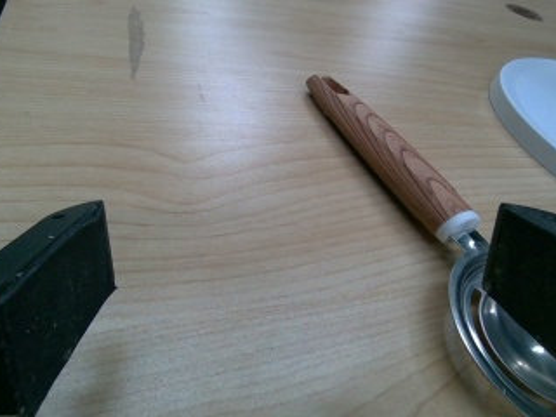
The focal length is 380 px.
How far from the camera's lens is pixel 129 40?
222 mm

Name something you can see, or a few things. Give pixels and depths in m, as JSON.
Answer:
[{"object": "steel scoop", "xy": [497, 339], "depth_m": 0.125}]

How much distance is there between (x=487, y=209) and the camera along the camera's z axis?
0.638ft

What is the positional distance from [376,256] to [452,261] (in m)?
0.035

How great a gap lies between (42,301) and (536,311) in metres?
0.097

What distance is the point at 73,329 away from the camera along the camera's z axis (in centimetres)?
6.8

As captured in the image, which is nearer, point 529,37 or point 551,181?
point 551,181

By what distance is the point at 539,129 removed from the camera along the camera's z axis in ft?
0.793

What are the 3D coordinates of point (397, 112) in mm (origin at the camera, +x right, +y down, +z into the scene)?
(74, -60, 239)

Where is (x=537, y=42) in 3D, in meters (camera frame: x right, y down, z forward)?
(0.273, -0.175, 0.409)

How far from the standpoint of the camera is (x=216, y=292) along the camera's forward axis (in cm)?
12.8

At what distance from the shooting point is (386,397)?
0.118 metres

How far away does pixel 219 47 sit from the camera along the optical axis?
0.242m

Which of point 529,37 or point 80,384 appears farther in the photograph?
point 529,37

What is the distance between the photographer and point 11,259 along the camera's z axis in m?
0.059

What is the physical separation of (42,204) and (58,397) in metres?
0.070

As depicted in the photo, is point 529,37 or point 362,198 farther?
point 529,37

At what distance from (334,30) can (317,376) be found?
0.271m
